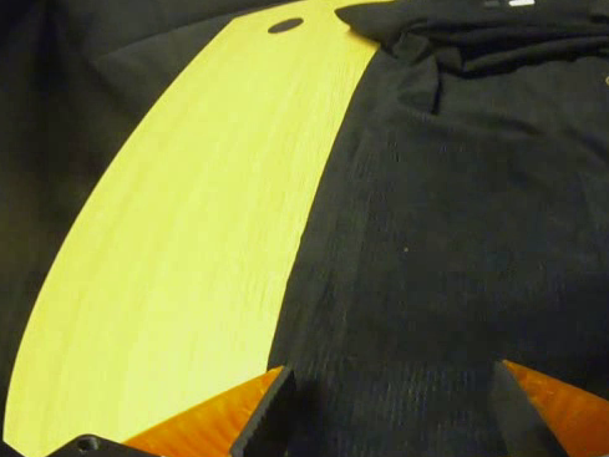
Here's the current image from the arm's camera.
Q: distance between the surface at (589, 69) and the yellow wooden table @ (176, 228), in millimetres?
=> Approximately 316 millimetres.
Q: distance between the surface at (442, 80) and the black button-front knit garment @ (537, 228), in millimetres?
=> Approximately 157 millimetres.
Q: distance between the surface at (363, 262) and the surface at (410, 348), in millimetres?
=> Approximately 51 millimetres.
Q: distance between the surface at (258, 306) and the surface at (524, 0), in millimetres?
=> Approximately 431 millimetres.
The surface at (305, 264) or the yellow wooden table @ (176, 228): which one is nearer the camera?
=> The surface at (305, 264), by the look of it.
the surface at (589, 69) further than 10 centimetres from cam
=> Yes
